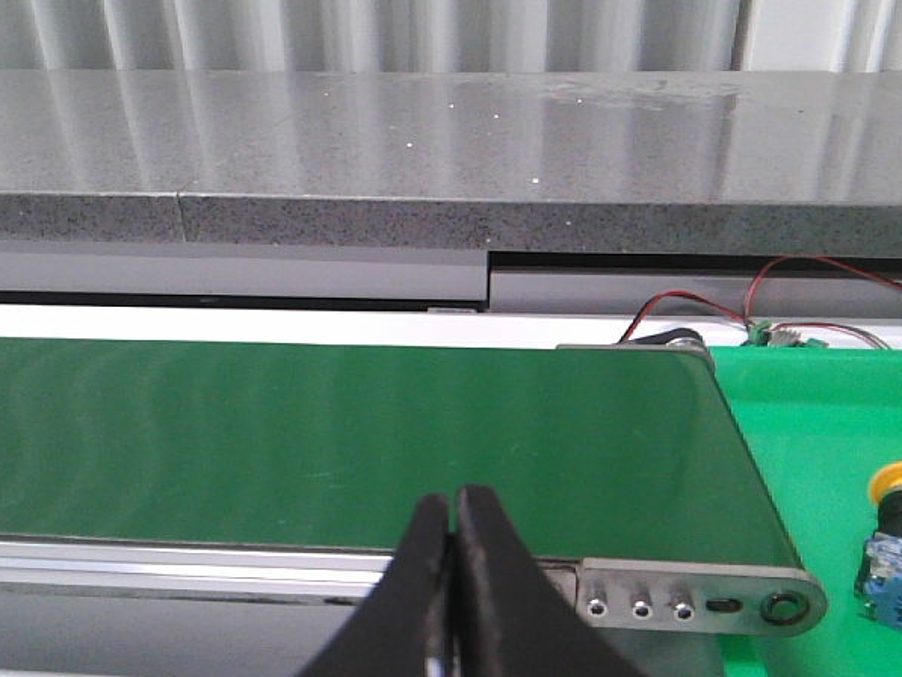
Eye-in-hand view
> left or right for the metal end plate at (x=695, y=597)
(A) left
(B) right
(B) right
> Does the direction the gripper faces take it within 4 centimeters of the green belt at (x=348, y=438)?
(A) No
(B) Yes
(A) No
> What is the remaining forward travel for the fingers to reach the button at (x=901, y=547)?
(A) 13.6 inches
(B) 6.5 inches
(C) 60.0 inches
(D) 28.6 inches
(B) 6.5 inches
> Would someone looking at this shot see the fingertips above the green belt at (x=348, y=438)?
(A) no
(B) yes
(A) no
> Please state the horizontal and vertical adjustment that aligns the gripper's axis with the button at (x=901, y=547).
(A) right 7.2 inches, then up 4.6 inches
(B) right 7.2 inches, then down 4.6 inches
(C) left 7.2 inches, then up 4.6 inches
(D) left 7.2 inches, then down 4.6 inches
(B) right 7.2 inches, then down 4.6 inches
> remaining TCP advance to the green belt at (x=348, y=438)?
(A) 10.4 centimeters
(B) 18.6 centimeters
(B) 18.6 centimeters
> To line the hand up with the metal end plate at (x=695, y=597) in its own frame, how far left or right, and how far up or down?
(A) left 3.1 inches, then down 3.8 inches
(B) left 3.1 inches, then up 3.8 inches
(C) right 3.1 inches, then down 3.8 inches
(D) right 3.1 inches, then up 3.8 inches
(C) right 3.1 inches, then down 3.8 inches
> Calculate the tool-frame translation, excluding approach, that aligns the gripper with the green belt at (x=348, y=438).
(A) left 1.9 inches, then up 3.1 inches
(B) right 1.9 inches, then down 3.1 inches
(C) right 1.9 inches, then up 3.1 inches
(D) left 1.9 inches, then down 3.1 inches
(D) left 1.9 inches, then down 3.1 inches
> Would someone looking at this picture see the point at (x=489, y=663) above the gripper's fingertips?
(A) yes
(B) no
(B) no
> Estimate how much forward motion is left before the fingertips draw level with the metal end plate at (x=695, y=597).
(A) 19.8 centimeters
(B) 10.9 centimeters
(B) 10.9 centimeters
